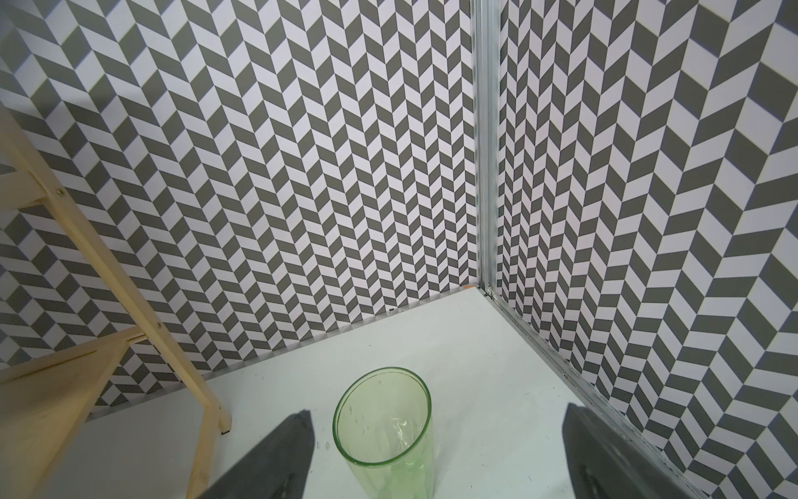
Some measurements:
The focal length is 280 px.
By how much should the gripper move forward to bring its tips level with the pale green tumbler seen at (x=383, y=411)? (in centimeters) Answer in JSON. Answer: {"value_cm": 12.4}
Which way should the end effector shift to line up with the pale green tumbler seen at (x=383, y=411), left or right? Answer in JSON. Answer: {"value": "left"}
